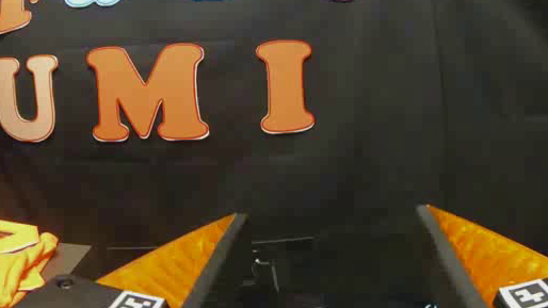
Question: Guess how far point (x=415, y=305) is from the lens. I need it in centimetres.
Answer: Close to 123.8 cm.

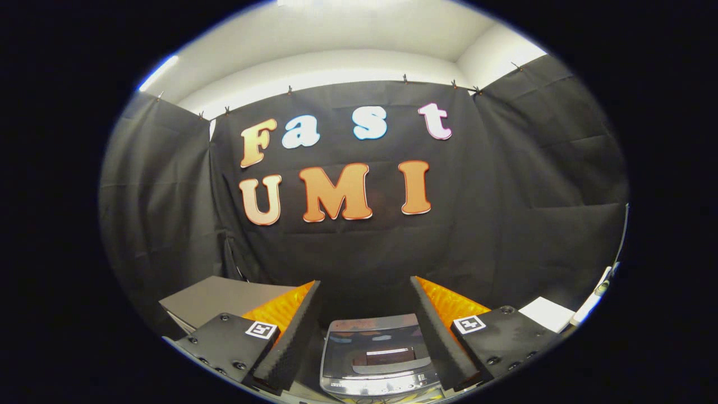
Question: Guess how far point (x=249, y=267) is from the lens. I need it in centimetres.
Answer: Close to 95.5 cm.

